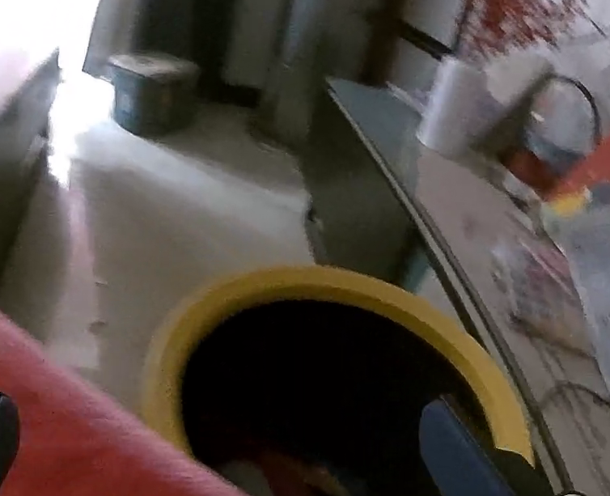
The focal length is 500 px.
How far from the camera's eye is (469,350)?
0.378m

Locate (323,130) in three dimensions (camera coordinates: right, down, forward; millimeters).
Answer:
(50, -293, 1226)

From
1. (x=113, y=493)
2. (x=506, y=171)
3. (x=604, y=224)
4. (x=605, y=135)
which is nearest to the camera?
(x=113, y=493)

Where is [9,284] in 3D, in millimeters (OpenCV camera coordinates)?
(-633, 77, 935)

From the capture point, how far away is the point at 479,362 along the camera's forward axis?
1.215ft

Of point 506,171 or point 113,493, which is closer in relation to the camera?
point 113,493

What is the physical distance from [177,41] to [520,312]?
1657 mm

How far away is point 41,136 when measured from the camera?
1.225 meters

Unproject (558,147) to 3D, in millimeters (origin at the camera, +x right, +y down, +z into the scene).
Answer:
(532, -206, 923)

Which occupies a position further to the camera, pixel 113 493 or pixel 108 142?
pixel 108 142

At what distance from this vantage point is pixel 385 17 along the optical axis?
1.672 meters

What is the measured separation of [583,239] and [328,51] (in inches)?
49.90

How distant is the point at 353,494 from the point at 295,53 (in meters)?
1.548

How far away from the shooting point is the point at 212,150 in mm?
1692

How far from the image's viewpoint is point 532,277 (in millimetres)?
622

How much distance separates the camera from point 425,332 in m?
0.396

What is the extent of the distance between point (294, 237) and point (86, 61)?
1158mm

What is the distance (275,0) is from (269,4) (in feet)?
0.099

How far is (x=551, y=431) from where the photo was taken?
436 mm

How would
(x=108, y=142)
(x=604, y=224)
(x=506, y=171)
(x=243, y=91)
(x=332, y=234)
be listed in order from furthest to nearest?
1. (x=243, y=91)
2. (x=108, y=142)
3. (x=332, y=234)
4. (x=506, y=171)
5. (x=604, y=224)

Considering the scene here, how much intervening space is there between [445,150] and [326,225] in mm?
327

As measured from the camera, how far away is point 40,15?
208.8cm

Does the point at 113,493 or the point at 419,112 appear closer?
the point at 113,493
